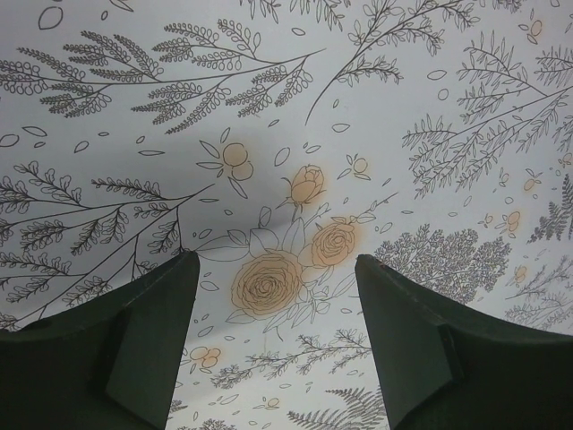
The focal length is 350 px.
Q: Estimate the camera's range to point (183,80). No need to be exact.
A: ~13 cm
Q: Estimate the camera's range to point (366,123). No need to be exact.
A: ~17 cm
Q: Estimate the camera's range to point (48,322). No need to be exact.
A: ~8 cm
